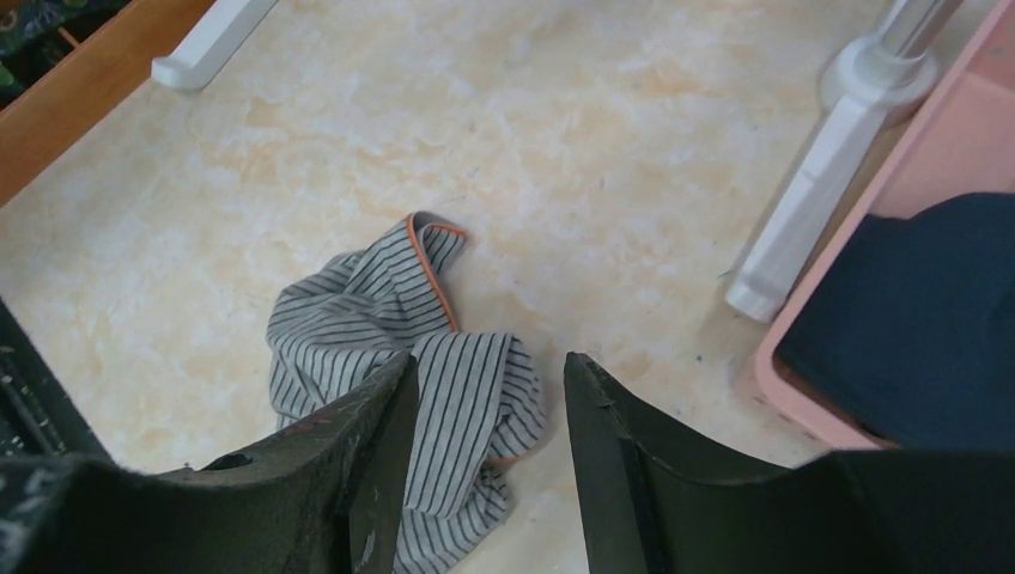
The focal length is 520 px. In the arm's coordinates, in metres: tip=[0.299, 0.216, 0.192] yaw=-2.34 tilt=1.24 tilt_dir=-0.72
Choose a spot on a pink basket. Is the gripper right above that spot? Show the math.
Pink basket: at (964, 122)
Where the gripper would land: (530, 421)
Gap right in the image ~ 0.280 m
Gap up in the image ~ 0.186 m
Image right, in the arm's axes = (cos(yaw), sin(yaw)) = (cos(-2.34), sin(-2.34)) = (-0.696, -0.718)
Image up, in the arm's axes = (-sin(yaw), cos(yaw)) = (0.718, -0.696)
Move = gap right * image right + gap up * image up = 0.280 * (-0.696, -0.718) + 0.186 * (0.718, -0.696) = (-0.061, -0.330) m
Goal = tip + move = (0.299, 0.216) + (-0.061, -0.330) = (0.238, -0.114) m
Distance to move = sqrt((-0.061)**2 + (-0.330)**2) = 0.336 m
Lined up (within 0.02 m)? 0.336 >= 0.02, so no
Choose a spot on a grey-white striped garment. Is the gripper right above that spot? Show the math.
Grey-white striped garment: at (368, 310)
Where the gripper would land: (530, 421)
Gap right in the image ~ -0.103 m
Gap up in the image ~ 0.072 m
Image right, in the arm's axes = (cos(yaw), sin(yaw)) = (cos(-2.34), sin(-2.34)) = (-0.696, -0.718)
Image up, in the arm's axes = (-sin(yaw), cos(yaw)) = (0.718, -0.696)
Move = gap right * image right + gap up * image up = -0.103 * (-0.696, -0.718) + 0.072 * (0.718, -0.696) = (0.123, 0.024) m
Goal = tip + move = (0.299, 0.216) + (0.123, 0.024) = (0.422, 0.240) m
Distance to move = sqrt(0.123**2 + 0.024**2) = 0.125 m
Lined up (within 0.02 m)? 0.125 >= 0.02, so no
